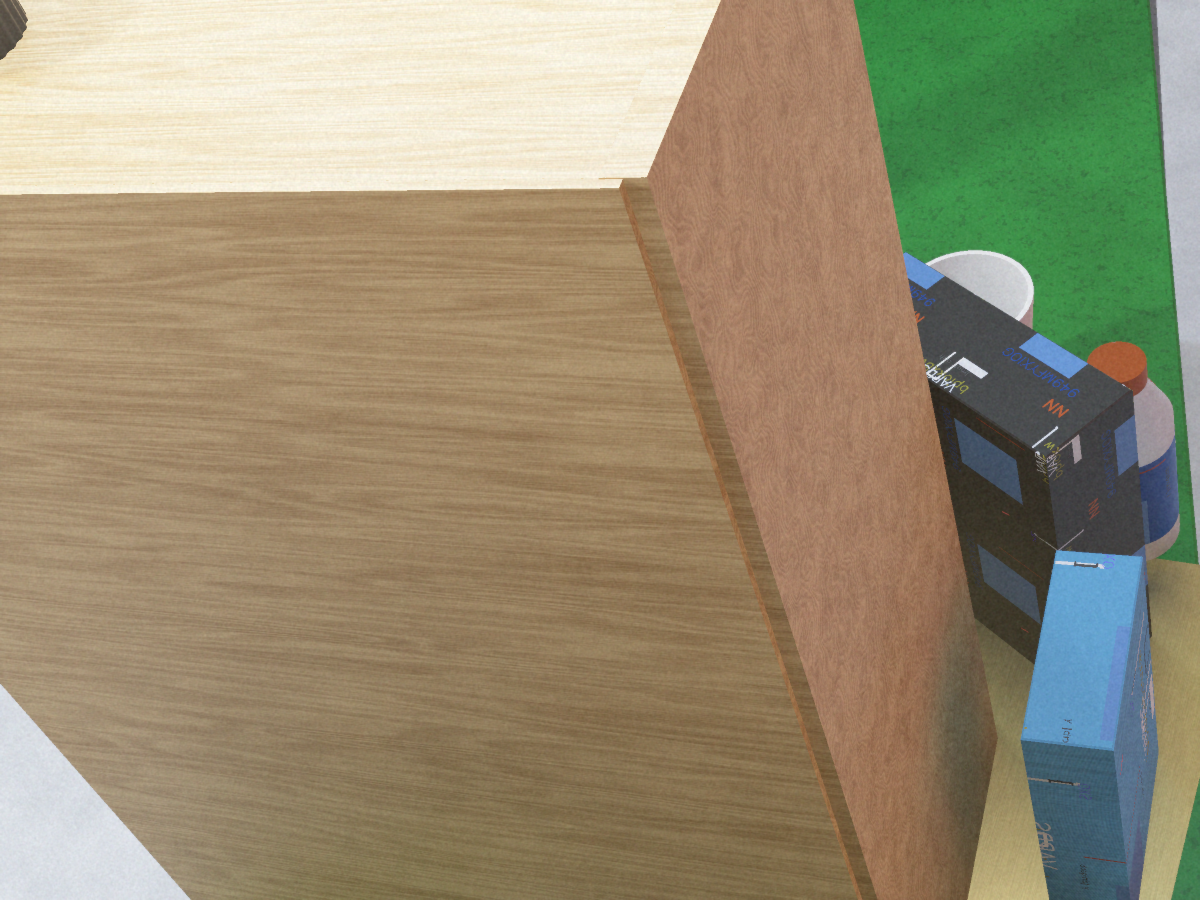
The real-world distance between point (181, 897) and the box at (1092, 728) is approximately 1280mm.
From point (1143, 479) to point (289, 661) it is 489mm.
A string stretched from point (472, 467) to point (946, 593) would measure 324mm.
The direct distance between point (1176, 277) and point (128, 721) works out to 1532mm.
